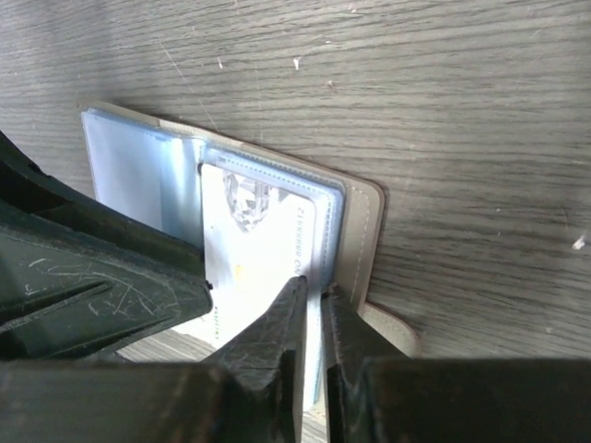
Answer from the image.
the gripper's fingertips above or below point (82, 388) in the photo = above
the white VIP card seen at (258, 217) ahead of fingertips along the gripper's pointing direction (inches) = 1
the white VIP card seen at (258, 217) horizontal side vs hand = left
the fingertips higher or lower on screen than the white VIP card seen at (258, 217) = lower
